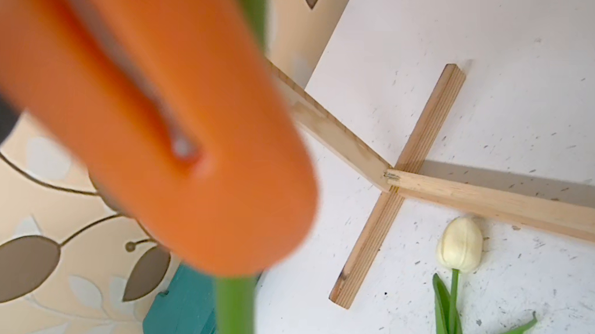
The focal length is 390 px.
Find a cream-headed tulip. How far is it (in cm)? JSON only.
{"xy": [460, 244], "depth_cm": 32.1}
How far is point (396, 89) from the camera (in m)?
0.491
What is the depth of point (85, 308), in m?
0.645
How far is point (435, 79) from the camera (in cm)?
44.5
